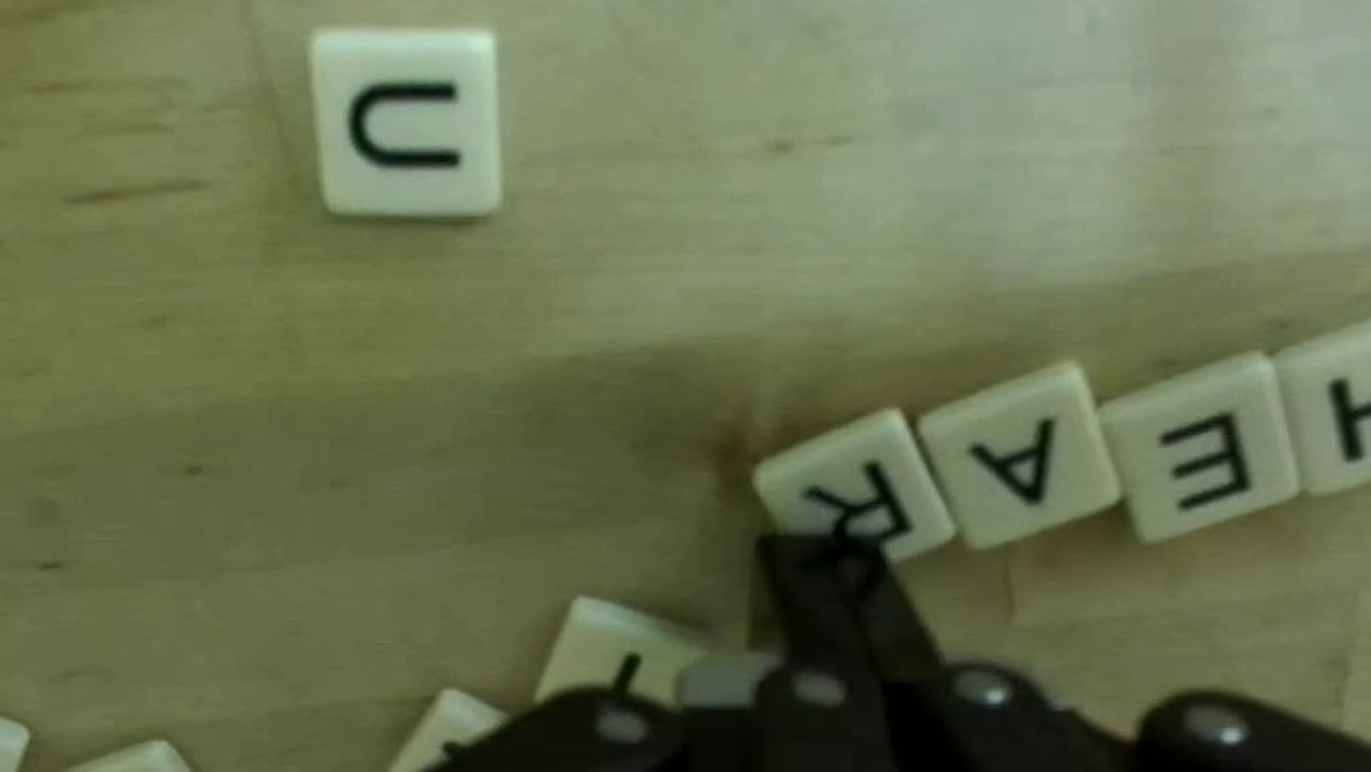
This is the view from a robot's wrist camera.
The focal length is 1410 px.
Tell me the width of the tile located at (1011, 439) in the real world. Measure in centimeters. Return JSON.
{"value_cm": 1.9}
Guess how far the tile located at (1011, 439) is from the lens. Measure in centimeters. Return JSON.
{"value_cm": 16.1}
